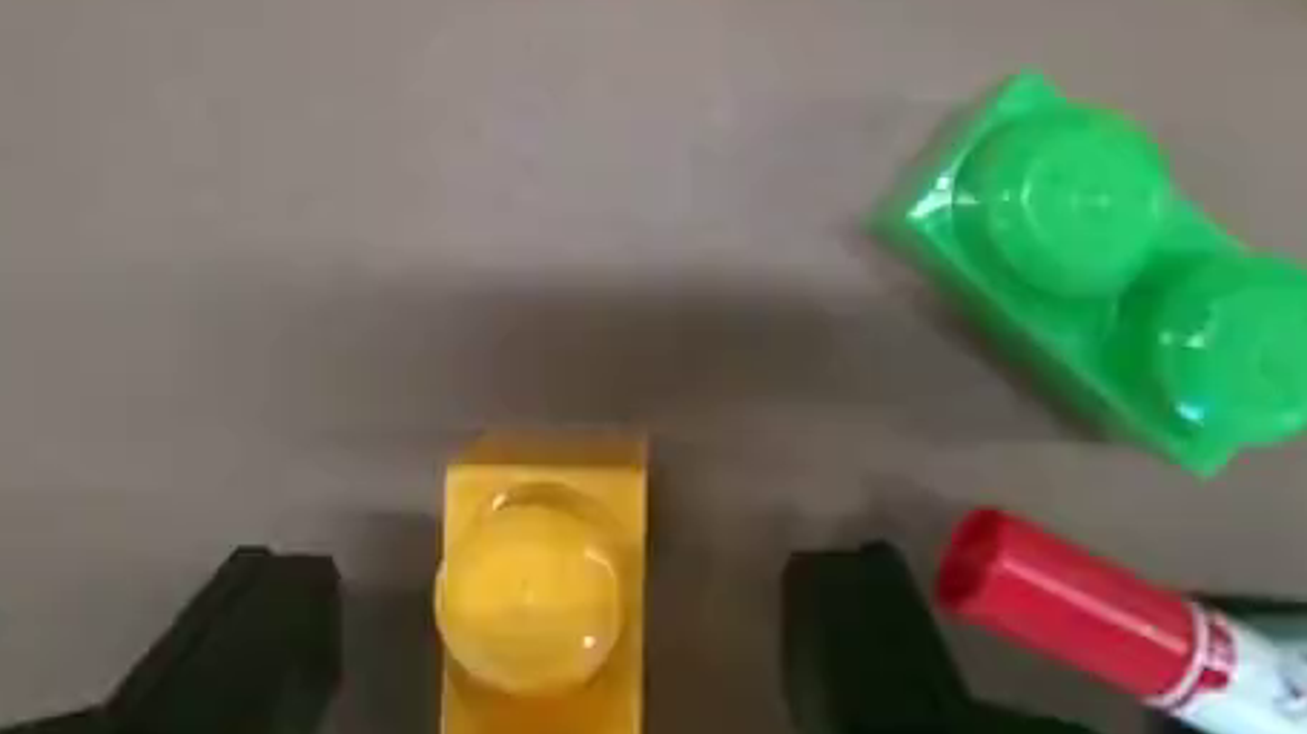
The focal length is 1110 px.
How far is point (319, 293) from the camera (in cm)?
20.8
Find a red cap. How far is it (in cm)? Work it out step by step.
Pixel: (1010, 577)
Edge pixels: (950, 550), (1228, 673)
Apparent span = sqrt((1228 - 950)^2 + (673 - 550)^2) = 304 px
Actual span ≈ 4.0 cm
Depth = focal length * actual span / apparent span = 1110 * 4.0 / 304 = 14.6 cm
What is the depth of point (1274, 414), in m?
0.150
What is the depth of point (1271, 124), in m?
0.206
